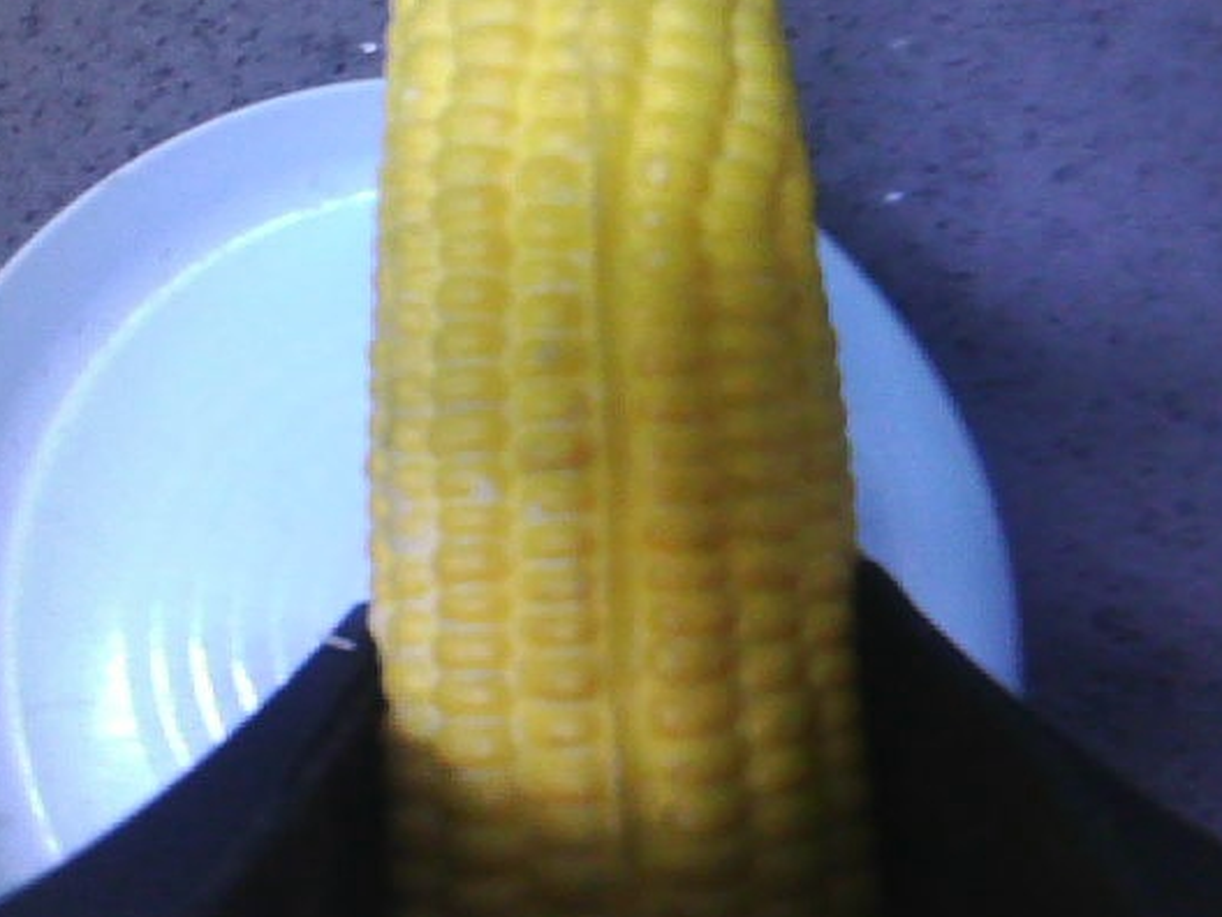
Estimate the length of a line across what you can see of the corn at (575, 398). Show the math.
True span ≈ 4.3 cm
Endpoints: (372, 408), (842, 386)
Span in pixels = √((842 - 372)² + (408 - 386)²) = 471 px
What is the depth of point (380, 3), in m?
0.228
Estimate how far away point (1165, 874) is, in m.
0.067
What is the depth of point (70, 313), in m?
0.202
